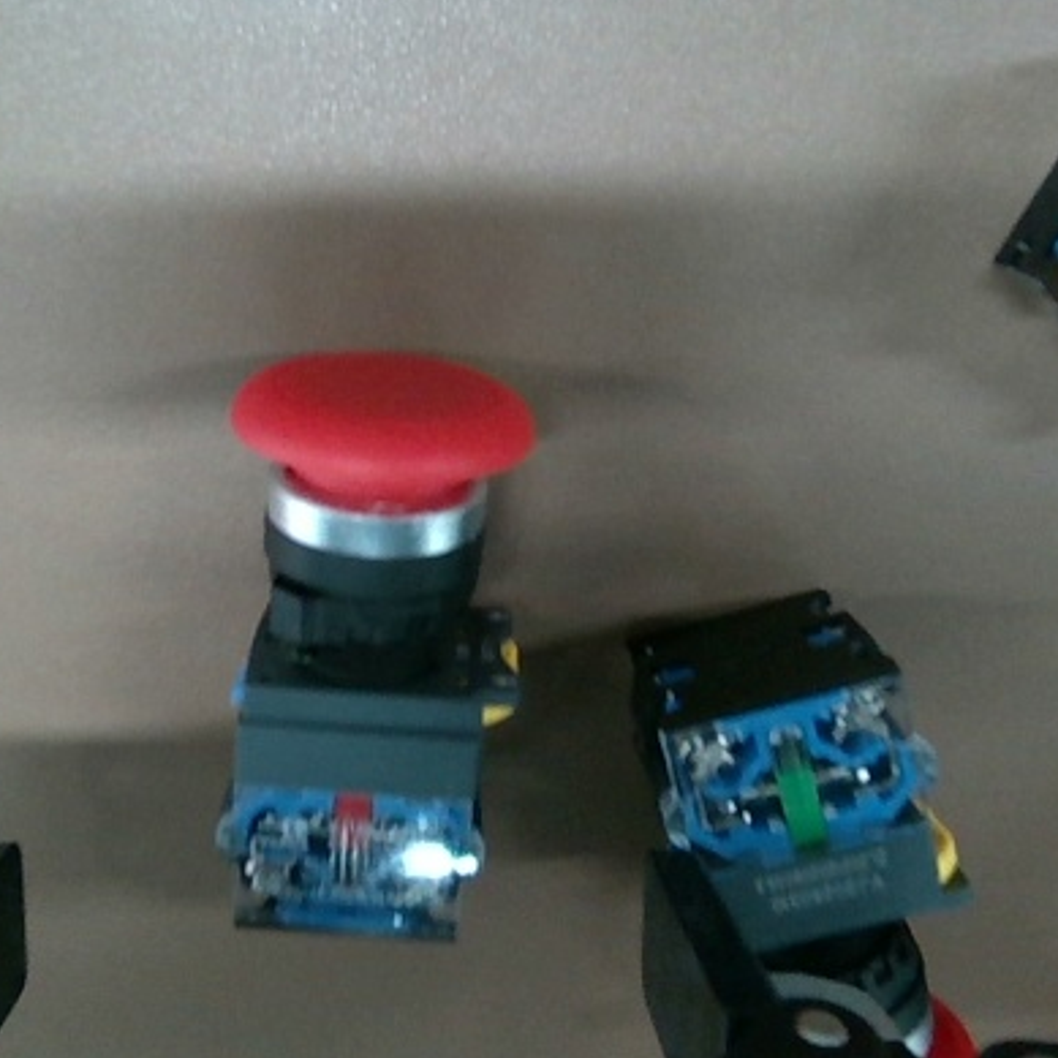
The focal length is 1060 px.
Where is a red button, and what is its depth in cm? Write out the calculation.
Pixel: (379, 431)
Endpoints: (237, 431), (534, 431)
Span in the image = 534 - 237 = 297 px
Real span ≈ 3.7 cm
Depth = focal length * real span / span in the image = 1060 * 3.7 / 297 = 13.2 cm
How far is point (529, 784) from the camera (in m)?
0.17
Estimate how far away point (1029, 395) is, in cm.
15.3
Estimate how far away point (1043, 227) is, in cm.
14.0
